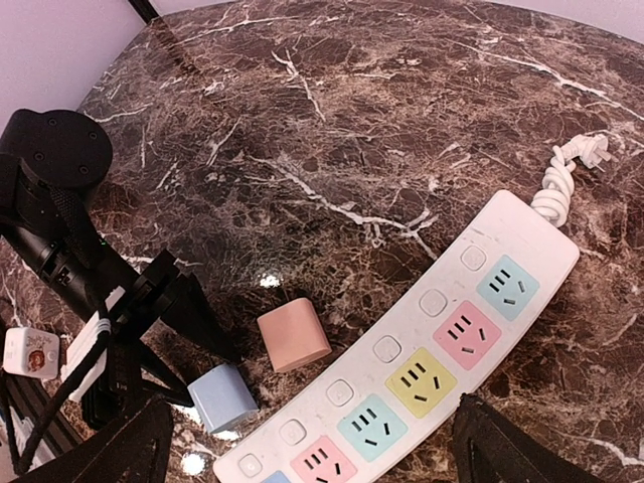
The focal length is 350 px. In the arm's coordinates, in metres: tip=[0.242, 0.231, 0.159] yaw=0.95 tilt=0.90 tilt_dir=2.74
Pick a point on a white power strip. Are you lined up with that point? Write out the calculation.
White power strip: pixel (398, 381)
Spot straight below the gripper: (367, 401)
Offset right in the image ≈ 0.021 m
Offset up in the image ≈ 0.012 m
Image right, in the arm's axes = (cos(yaw), sin(yaw)) = (cos(0.95), sin(0.95)) = (0.582, 0.813)
Image up, in the arm's axes = (-sin(yaw), cos(yaw)) = (-0.813, 0.582)
Move = offset right × image right + offset up × image up = 0.021 × (0.582, 0.813) + 0.012 × (-0.813, 0.582) = (0.002, 0.024) m
New position = tip + move = (0.242, 0.231) + (0.002, 0.024) = (0.244, 0.255) m
Length of the move = √(0.002² + 0.024²) = 0.024 m
Lined up (within 0.02 m)? 0.024 ≥ 0.02, so no
